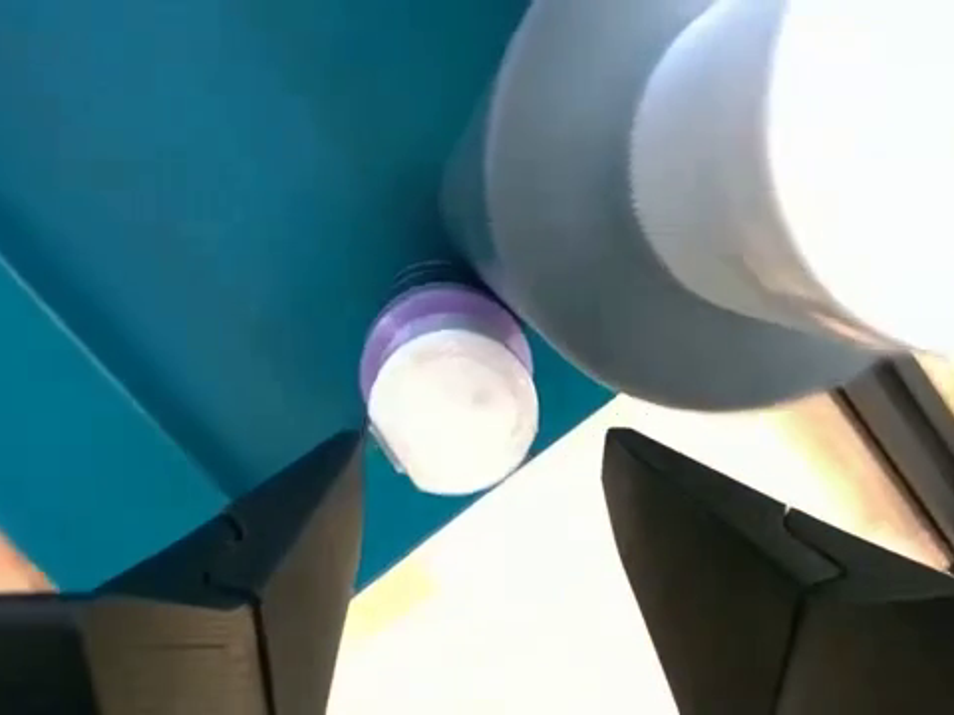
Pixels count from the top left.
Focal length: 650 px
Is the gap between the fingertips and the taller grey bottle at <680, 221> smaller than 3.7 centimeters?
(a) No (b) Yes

(a) No

